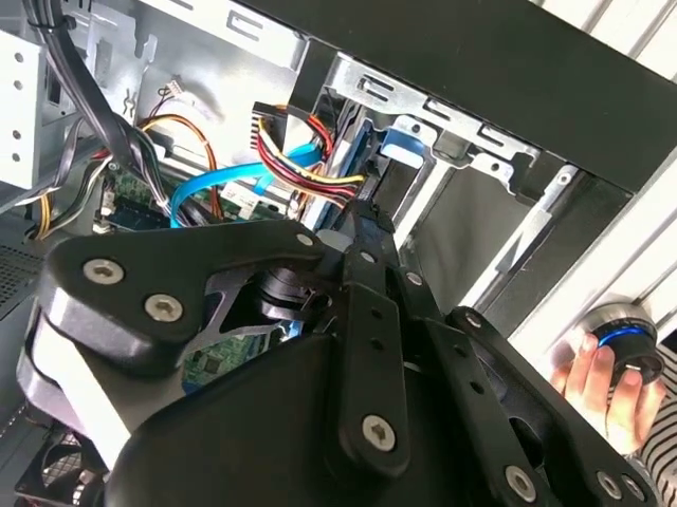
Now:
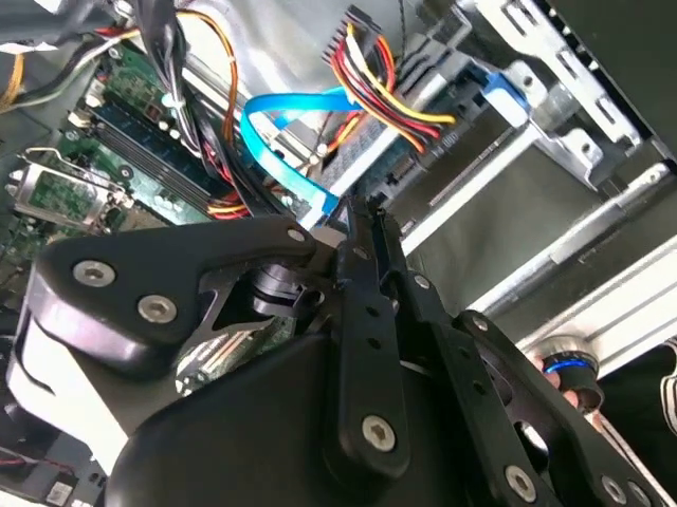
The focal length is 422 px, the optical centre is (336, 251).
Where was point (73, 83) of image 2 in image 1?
[90, 198]
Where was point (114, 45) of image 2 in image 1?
[110, 161]
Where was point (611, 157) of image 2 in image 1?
[519, 170]
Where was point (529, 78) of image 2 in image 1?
[416, 126]
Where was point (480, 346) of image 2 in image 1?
on the gripper
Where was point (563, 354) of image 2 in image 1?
[612, 323]
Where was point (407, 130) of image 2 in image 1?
[328, 195]
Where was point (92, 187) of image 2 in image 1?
hidden
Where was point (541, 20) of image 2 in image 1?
[397, 85]
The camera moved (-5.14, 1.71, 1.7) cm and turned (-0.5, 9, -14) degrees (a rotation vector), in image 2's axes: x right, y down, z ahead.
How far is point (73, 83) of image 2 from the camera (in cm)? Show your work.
In image 1: (90, 198)
Lens distortion: small
With the camera's turn undone = (90, 198) rotated by (0.5, -9, 14) degrees = (16, 115)
Shift in x = 16 - 73 = -57 px
Pixels from centre = 16 - 336 = -320 px
Depth = (focal length * move right - pixels from centre * move ahead) / shift = (422 * (-5.14) - (-320) * 1.7) / (-57) = (-2169.08 - (-544)) / (-57) = -1625.08 / (-57) = 28.5 cm
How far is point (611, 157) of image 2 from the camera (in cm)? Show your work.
In image 1: (519, 170)
Lens distortion: small
With the camera's turn undone = (519, 170) rotated by (0.5, -9, 14) degrees = (459, 207)
Shift in x = 459 - 611 = -152 px
Pixels from centre = 459 - 336 = 123 px
Depth = (focal length * move right - pixels from centre * move ahead) / shift = (422 * (-5.14) - 123 * 1.7) / (-152) = (-2169.08 - 209.1) / (-152) = -2378.18 / (-152) = 15.6 cm
